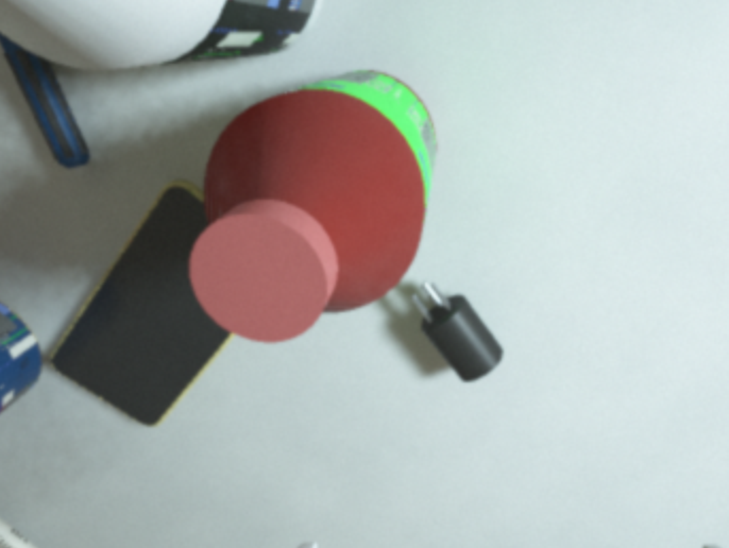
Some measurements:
**Question:** The charger at column 460, row 334 closer than the phone at column 145, row 317?
Options: No | Yes
**Answer:** Yes

**Question:** The bottle at column 328, row 177 closer than the screwdriver at column 47, row 103?
Options: No | Yes
**Answer:** Yes

**Question:** The surface at column 200, row 39 closer than the surface at column 149, row 113?
Options: Yes | No
**Answer:** Yes

**Question:** depth of the surface at column 460, row 143
Options: 148.1 cm | 68.2 cm | 31.4 cm
**Answer:** 31.4 cm

**Question:** What's the z-distance of the surface at column 645, row 353 from the camera?
Options: 33.5 cm | 16.7 cm | 8.3 cm | 4.1 cm
**Answer:** 33.5 cm

**Question:** How much distance separates the camera from the surface at column 475, row 357?
Options: 160.3 cm | 32.0 cm | 93.7 cm | 54.7 cm
**Answer:** 32.0 cm

